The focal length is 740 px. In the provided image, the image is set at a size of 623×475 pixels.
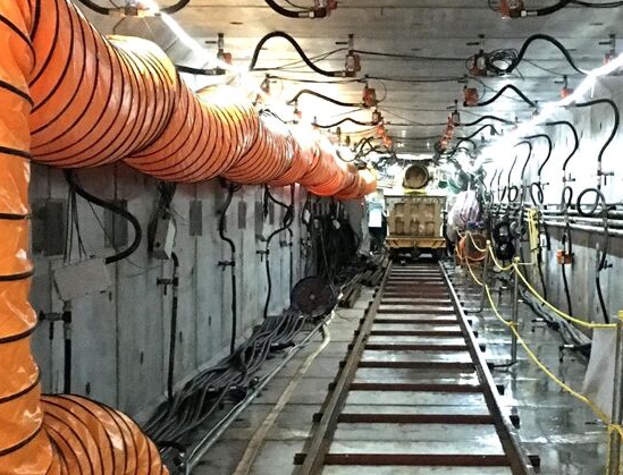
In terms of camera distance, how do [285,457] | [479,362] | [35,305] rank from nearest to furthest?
[35,305] → [285,457] → [479,362]

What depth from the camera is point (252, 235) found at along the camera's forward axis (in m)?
12.0

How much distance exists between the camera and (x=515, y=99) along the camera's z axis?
13494 mm

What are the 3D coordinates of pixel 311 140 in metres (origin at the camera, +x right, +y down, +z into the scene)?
(0.00, -1.54, 11.69)

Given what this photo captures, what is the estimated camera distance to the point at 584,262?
12015 millimetres

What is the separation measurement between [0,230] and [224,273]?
739 centimetres

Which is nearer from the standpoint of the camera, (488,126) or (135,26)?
(135,26)

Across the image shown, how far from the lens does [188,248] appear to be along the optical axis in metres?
8.21

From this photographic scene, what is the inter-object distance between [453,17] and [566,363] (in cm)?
465

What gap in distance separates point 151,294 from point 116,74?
3.63 m

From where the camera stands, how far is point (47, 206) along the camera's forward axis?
16.0ft

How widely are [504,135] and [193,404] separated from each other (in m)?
13.9

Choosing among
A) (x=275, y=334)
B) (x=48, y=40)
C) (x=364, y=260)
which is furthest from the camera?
(x=364, y=260)

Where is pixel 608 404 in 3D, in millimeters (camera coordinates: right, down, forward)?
(1791, 1005, 4526)

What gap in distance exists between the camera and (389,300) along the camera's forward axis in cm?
1594

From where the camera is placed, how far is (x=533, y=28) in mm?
8320

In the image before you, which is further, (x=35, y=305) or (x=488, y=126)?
(x=488, y=126)

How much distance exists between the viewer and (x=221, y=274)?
9.65 meters

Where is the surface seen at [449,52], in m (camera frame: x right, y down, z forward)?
(1.78, -2.38, 9.55)

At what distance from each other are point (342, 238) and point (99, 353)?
52.2 ft

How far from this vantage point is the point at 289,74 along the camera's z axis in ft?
37.2

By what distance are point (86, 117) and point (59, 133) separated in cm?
15

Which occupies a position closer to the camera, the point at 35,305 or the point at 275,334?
the point at 35,305
